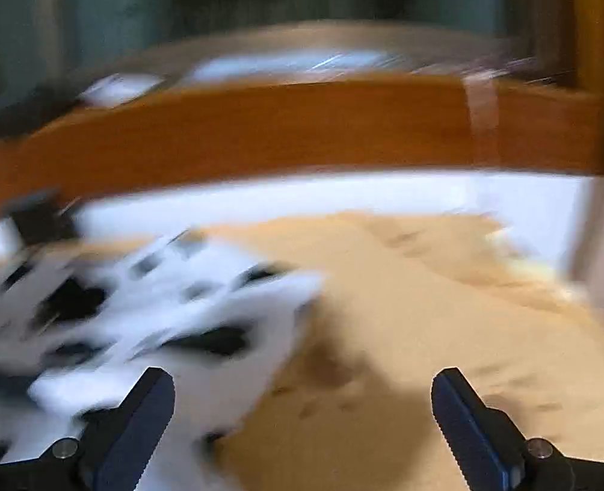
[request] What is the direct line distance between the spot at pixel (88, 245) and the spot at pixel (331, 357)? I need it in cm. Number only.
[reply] 35.2
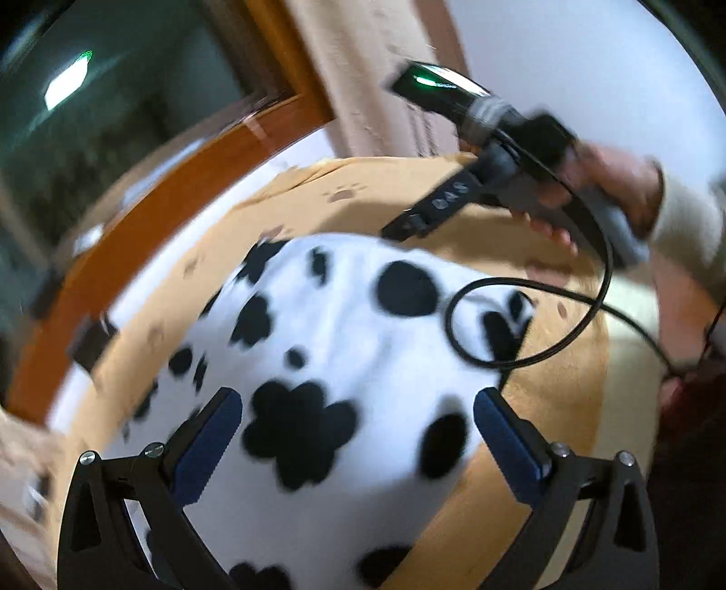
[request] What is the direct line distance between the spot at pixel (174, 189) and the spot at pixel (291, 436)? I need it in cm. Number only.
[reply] 54.0
